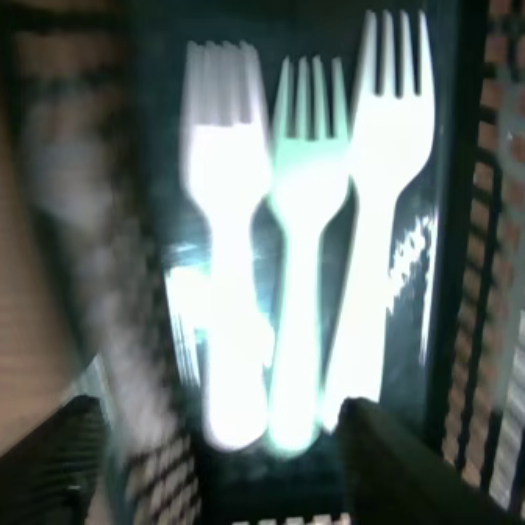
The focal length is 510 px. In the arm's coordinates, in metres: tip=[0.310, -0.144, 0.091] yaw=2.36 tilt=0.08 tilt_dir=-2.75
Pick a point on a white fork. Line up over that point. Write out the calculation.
White fork: pixel (227, 152)
Going straight down, the gripper lands at: (204, 237)
Gap right in the picture ≈ 0.007 m
Gap up in the picture ≈ 0.032 m
Picture right, in the arm's axes = (cos(yaw), sin(yaw)) = (cos(2.36), sin(2.36)) = (-0.710, 0.704)
Picture up, in the arm's axes = (-sin(yaw), cos(yaw)) = (-0.704, -0.710)
Move = gap right · picture right + gap up · picture up = 0.007 · (-0.710, 0.704) + 0.032 · (-0.704, -0.710) = (-0.027, -0.018) m
Target = tip + move = (0.310, -0.144) + (-0.027, -0.018) = (0.283, -0.162) m
Distance to move = √((-0.027)² + (-0.018)²) = 0.032 m
Lined up before moving (within 0.02 m)? 0.032 ≥ 0.02, so no
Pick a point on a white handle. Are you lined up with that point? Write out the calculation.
White handle: pixel (292, 433)
Going straight down, the gripper lands at: (204, 237)
Gap right in the picture ≈ 0.039 m
Gap up in the picture ≈ -0.092 m
Picture right, in the arm's axes = (cos(yaw), sin(yaw)) = (cos(2.36), sin(2.36)) = (-0.710, 0.704)
Picture up, in the arm's axes = (-sin(yaw), cos(yaw)) = (-0.704, -0.710)
Move = gap right · picture right + gap up · picture up = 0.039 · (-0.710, 0.704) + (-0.092) · (-0.704, -0.710) = (0.037, 0.093) m
Target = tip + move = (0.310, -0.144) + (0.037, 0.093) = (0.347, -0.051) m
Distance to move = √(0.037² + 0.093²) = 0.100 m
Lined up (within 0.02 m)? 0.100 ≥ 0.02, so no
